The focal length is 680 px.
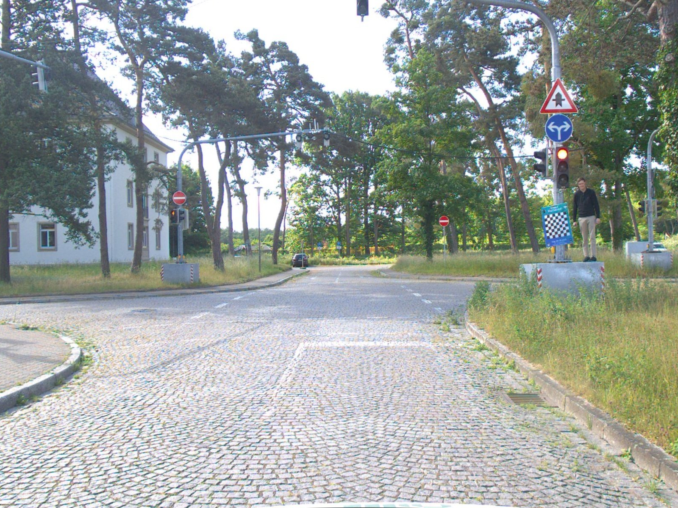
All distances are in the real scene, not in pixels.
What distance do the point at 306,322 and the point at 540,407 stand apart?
27.7 feet

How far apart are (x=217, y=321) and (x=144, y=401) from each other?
8.45 m

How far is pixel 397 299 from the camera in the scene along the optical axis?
21474 millimetres

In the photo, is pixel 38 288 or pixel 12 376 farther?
pixel 38 288

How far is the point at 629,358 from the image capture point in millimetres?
6868

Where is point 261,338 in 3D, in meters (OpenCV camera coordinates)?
(-1.39, 1.45, 12.37)

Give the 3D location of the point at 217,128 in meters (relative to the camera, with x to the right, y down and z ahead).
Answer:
(-5.99, -5.93, 34.03)

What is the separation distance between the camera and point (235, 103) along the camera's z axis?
3512 cm

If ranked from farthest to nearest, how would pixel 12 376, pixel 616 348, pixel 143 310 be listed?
pixel 143 310 → pixel 12 376 → pixel 616 348

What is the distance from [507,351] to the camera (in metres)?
9.90

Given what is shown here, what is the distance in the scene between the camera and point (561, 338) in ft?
30.6

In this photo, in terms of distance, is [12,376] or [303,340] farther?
[303,340]

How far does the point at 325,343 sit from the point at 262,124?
2715 cm

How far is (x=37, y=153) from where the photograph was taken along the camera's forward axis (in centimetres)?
3272

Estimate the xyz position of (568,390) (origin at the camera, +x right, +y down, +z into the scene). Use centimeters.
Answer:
(248, 140, 734)

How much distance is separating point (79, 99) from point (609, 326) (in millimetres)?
25224

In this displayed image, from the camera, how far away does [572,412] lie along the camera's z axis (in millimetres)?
6820

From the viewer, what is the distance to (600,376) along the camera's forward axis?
707 centimetres

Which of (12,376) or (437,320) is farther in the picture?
(437,320)

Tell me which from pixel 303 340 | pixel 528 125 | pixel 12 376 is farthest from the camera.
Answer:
pixel 528 125

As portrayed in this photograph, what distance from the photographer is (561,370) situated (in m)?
8.03

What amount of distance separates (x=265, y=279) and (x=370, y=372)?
106ft

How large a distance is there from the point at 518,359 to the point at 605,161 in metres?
38.0
